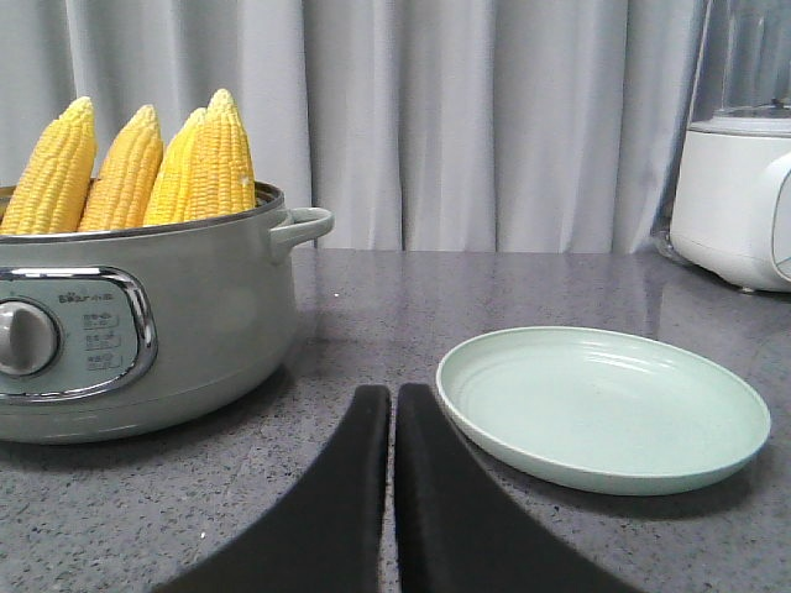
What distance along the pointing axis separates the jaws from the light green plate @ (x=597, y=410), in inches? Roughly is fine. 10 inches
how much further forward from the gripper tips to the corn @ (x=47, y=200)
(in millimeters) 341 millimeters
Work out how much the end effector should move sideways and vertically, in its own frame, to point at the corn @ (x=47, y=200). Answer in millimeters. left by 250 millimeters and down by 38 millimeters
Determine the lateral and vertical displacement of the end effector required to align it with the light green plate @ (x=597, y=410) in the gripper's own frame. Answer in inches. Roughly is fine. right by 5 inches and down by 6 inches
